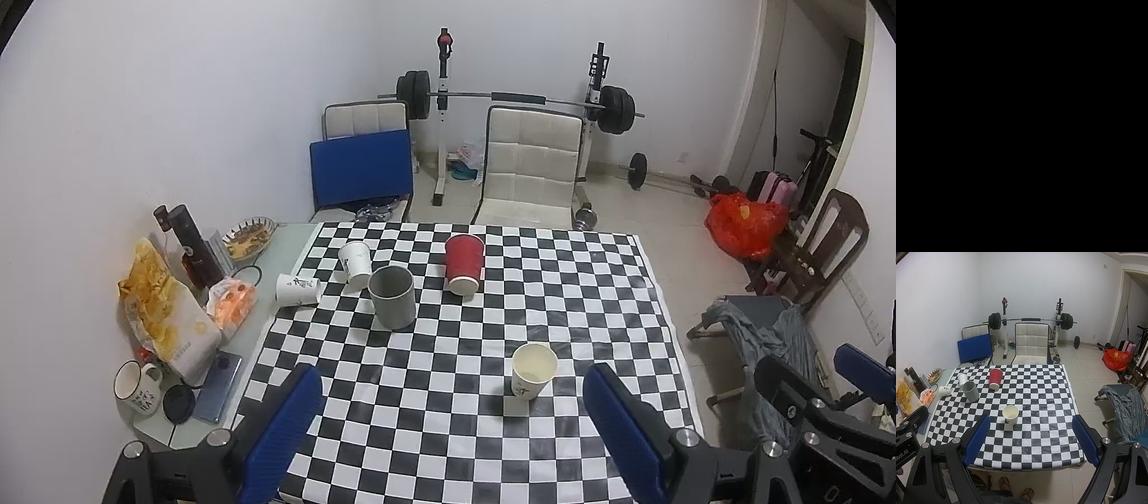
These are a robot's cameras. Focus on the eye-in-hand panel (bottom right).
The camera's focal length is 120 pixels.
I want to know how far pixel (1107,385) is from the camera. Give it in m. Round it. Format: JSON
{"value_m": 1.38}
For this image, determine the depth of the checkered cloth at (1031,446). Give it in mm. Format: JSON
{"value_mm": 512}
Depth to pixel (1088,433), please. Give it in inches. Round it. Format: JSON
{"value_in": 3}
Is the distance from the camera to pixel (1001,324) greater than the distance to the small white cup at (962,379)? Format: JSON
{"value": true}
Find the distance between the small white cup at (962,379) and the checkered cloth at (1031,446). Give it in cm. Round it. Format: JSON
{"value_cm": 63}
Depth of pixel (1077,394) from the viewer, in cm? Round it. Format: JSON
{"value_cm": 167}
